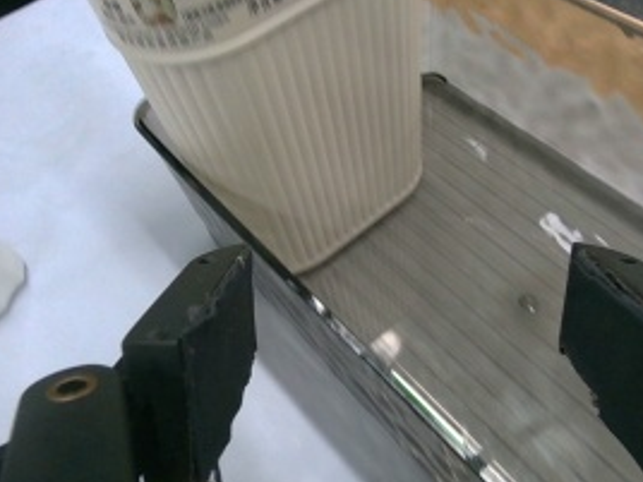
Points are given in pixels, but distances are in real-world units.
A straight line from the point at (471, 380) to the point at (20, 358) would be 7 inches long.
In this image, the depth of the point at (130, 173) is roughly 11 inches.
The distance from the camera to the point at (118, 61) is 13 inches.
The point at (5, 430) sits 9 inches from the camera.
